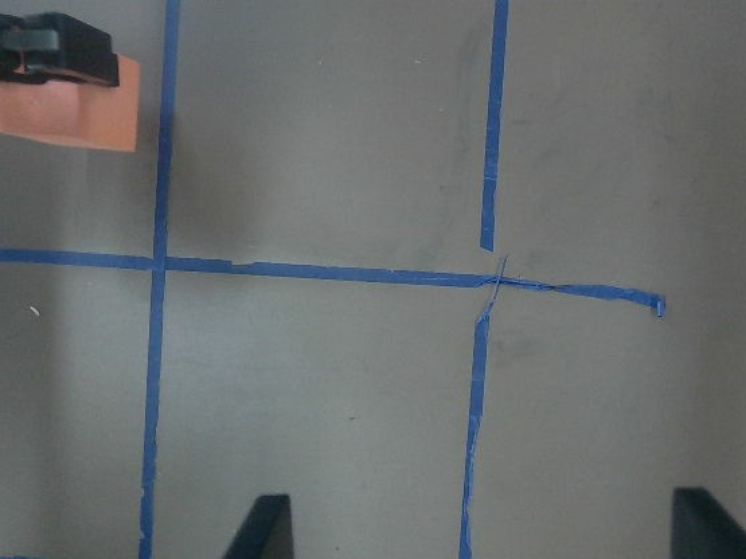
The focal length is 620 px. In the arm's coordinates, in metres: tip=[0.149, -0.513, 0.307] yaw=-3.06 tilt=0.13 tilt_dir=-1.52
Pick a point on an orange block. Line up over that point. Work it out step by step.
Orange block: pixel (57, 112)
Where the gripper would land: (450, 371)
Offset right in the picture ~ -0.226 m
Offset up in the picture ~ 0.165 m
Picture right, in the arm's axes = (cos(yaw), sin(yaw)) = (cos(-3.06), sin(-3.06)) = (-0.997, -0.082)
Picture up, in the arm's axes = (-sin(yaw), cos(yaw)) = (0.082, -0.997)
Move = offset right * picture right + offset up * picture up = -0.226 * (-0.997, -0.082) + 0.165 * (0.082, -0.997) = (0.239, -0.146) m
Target = tip + move = (0.149, -0.513) + (0.239, -0.146) = (0.388, -0.659) m
Length of the move = sqrt(0.239**2 + (-0.146)**2) = 0.280 m
Lined up before the move (within 0.02 m)? 0.280 >= 0.02, so no
